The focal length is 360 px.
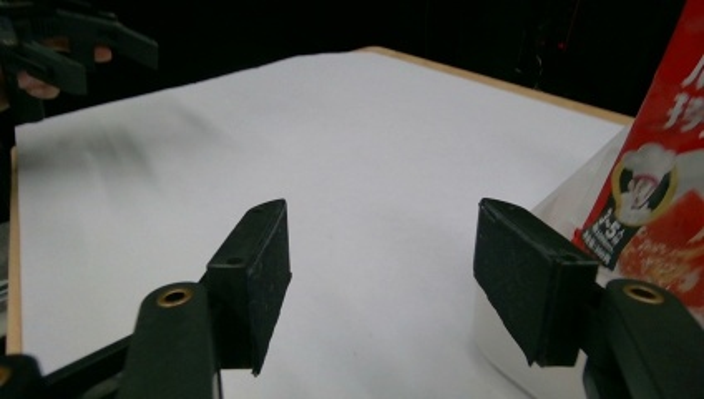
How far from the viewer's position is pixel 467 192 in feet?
0.961

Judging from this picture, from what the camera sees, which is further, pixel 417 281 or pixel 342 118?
pixel 342 118

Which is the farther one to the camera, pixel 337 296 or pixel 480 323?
pixel 337 296

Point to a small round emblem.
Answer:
(638, 190)

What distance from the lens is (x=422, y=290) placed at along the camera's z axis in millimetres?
217

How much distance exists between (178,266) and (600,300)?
23.8 cm

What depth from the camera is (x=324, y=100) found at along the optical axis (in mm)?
456

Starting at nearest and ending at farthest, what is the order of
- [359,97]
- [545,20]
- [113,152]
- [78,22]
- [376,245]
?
[376,245] < [78,22] < [113,152] < [359,97] < [545,20]

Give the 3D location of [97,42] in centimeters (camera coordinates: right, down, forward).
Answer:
(-23.4, -14.6, 32.9)

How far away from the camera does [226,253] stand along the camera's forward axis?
0.240 feet

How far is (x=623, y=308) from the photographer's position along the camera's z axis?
0.201 ft

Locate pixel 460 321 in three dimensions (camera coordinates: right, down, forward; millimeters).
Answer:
(61, 67, 199)

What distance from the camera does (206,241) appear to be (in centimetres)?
25.9

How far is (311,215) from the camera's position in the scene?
0.278m

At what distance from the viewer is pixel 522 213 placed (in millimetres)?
90

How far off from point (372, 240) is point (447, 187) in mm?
89

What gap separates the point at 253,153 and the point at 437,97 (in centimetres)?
24.1

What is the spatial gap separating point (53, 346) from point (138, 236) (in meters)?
0.088
